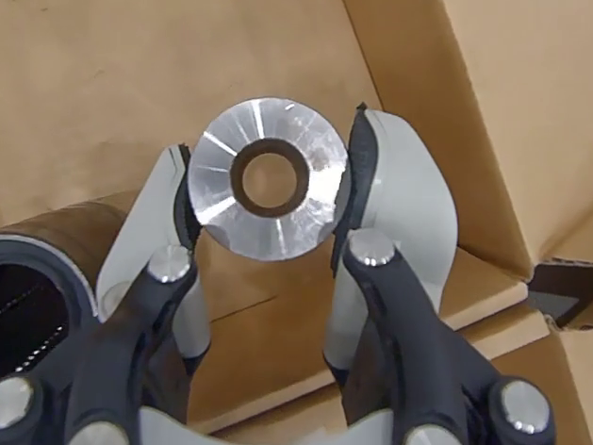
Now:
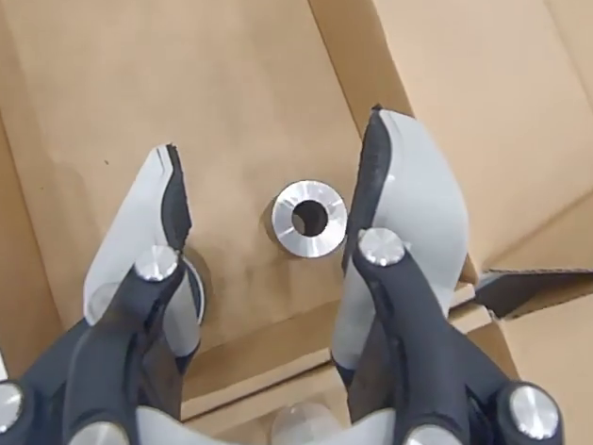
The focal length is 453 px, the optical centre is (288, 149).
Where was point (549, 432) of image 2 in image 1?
on the gripper
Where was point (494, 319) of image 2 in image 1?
[553, 328]
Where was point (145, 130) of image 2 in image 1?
[46, 47]
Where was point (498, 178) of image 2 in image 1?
[568, 112]
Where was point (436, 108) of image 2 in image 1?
[481, 1]
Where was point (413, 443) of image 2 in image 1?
on the gripper
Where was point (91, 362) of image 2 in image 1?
on the gripper
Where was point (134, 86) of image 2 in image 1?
out of view
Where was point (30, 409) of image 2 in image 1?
on the gripper
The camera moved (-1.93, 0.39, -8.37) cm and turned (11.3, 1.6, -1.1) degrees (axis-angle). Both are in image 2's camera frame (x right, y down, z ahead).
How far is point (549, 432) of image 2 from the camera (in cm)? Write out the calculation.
Match in image 1: it moves with the camera, so can't triangulate
Depth by eye ≈ 6.5 cm
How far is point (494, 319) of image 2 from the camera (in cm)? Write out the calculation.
Match in image 1: (553, 328)
Lens distortion: too large to triangulate
Depth by eye ≈ 21.2 cm
